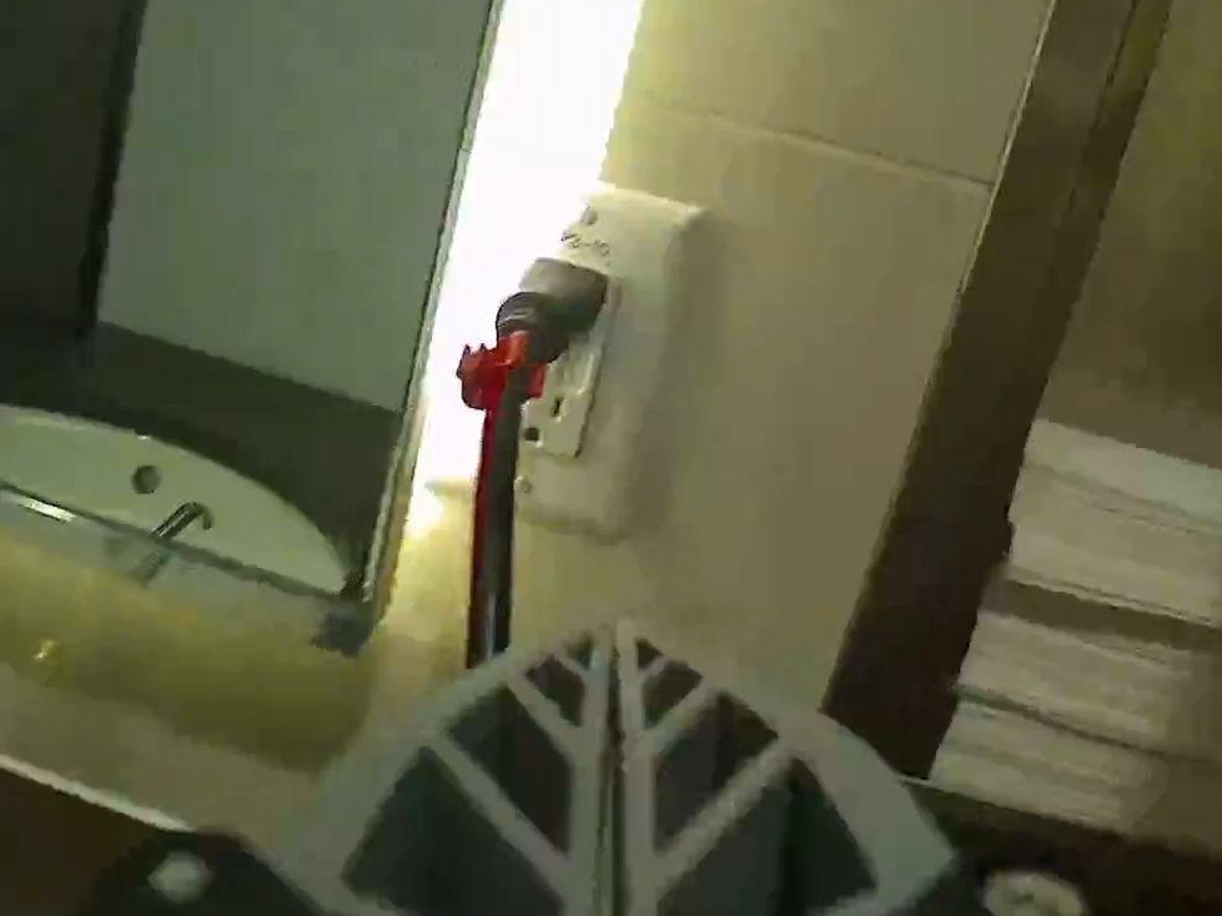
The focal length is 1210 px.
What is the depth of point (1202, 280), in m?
0.460
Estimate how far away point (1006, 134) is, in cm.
37.2
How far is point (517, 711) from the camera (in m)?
0.100
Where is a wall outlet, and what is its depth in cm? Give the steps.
Position in the image: (588, 424)
Edge pixels: (567, 527), (632, 193)
Size in pixels = √((632 - 567)² + (527 - 193)²) = 340 px
Actual size ≈ 11.8 cm
Distance = focal length × actual size / size in pixels = 1210 × 11.8 / 340 = 42.0 cm
